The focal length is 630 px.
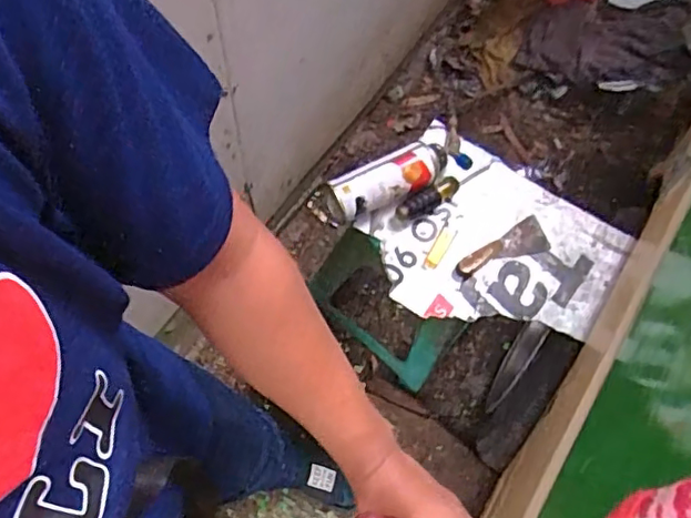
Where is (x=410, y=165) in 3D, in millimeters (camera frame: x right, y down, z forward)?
(90, -129, 954)

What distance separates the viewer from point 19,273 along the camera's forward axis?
229 millimetres

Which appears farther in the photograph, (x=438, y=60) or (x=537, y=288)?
(x=438, y=60)

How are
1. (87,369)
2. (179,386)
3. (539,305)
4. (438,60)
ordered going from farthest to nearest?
(438,60), (539,305), (179,386), (87,369)

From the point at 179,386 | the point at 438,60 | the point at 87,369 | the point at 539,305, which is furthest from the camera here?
the point at 438,60

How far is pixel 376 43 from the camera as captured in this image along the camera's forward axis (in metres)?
1.31

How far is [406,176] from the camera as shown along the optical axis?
951 millimetres

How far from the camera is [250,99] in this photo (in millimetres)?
1033

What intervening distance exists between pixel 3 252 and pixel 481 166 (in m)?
0.87

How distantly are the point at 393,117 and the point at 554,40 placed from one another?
0.38 meters

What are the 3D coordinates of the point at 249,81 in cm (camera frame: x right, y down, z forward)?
(-15.2, -26.7, 99.8)

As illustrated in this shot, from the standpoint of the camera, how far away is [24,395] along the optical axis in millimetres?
247

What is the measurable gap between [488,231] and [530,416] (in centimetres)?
28.5

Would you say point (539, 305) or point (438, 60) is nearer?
point (539, 305)

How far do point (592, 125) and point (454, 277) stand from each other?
0.74 metres

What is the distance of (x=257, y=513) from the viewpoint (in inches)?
48.58

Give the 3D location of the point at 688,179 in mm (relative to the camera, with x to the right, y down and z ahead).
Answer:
(430, -95, 876)

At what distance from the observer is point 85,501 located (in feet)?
1.06

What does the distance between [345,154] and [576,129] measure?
51.5cm

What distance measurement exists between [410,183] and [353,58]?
42.7cm

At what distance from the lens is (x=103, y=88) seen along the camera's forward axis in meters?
0.27

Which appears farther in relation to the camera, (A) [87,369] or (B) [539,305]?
(B) [539,305]

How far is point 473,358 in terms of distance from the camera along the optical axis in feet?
4.46
